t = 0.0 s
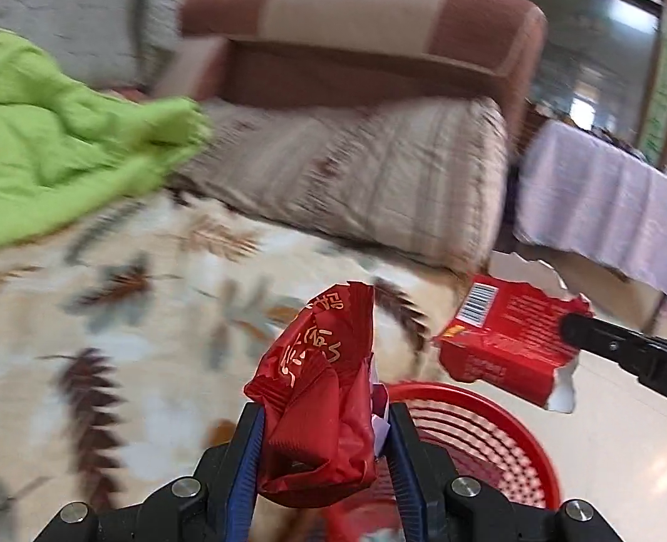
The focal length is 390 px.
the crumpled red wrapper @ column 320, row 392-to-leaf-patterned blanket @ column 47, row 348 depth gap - 190 millimetres
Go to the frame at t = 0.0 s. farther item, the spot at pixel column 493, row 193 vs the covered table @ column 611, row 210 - The covered table @ column 611, row 210
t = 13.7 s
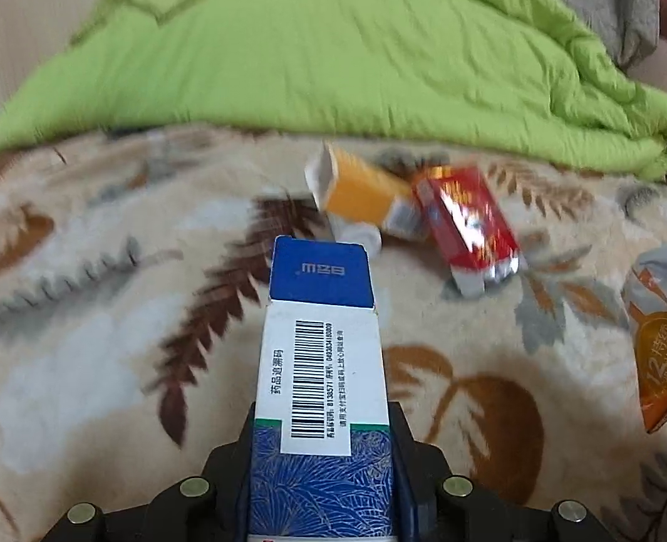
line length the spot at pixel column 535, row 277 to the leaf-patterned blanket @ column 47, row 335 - 337 millimetres
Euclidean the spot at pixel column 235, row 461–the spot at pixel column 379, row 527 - 37 millimetres
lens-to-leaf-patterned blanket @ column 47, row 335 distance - 185 millimetres
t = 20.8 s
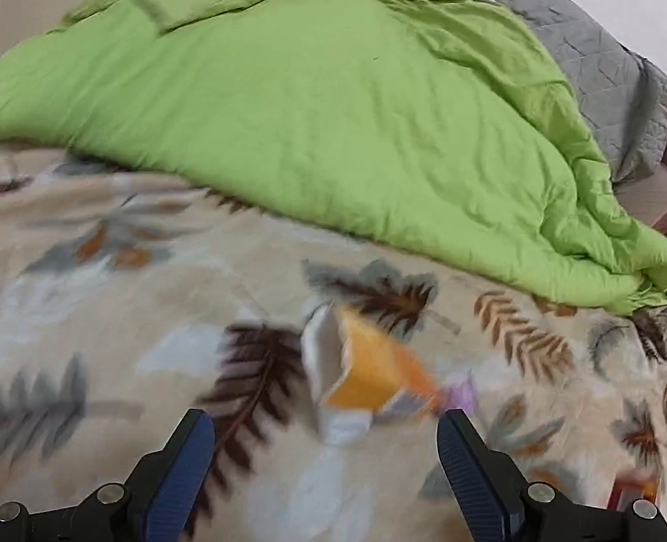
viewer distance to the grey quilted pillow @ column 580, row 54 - 617 millimetres
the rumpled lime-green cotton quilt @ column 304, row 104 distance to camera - 421 millimetres
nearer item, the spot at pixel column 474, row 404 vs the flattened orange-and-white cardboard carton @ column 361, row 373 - The flattened orange-and-white cardboard carton @ column 361, row 373
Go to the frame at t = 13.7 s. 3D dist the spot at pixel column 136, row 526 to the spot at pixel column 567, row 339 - 244 millimetres
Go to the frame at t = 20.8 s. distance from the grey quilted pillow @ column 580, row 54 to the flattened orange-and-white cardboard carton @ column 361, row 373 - 863 millimetres
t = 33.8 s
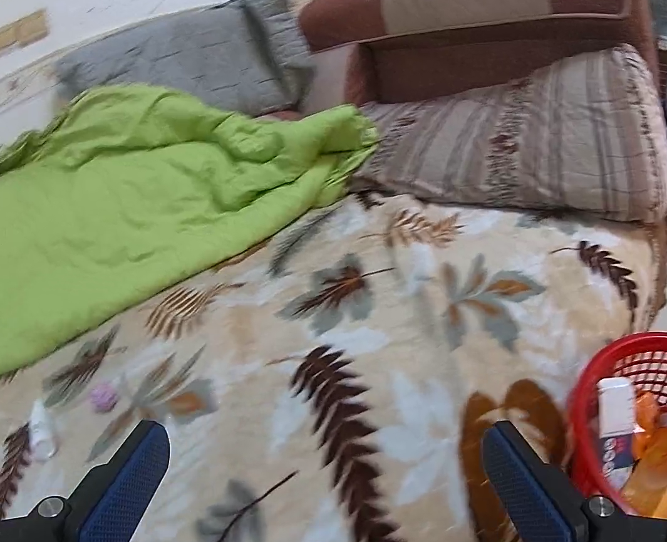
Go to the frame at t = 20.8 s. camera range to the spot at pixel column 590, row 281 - 528 millimetres
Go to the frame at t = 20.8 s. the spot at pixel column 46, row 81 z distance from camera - 312 millimetres
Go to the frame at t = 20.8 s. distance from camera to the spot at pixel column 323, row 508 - 175 millimetres
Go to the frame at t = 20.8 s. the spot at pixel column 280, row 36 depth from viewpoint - 417 millimetres
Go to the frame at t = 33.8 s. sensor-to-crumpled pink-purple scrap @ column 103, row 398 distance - 354 millimetres
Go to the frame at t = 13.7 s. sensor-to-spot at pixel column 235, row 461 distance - 82 millimetres
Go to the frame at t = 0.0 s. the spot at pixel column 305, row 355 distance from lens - 120 millimetres
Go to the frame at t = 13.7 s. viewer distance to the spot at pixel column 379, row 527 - 71 millimetres
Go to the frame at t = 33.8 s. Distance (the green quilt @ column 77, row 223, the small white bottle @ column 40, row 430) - 425 millimetres
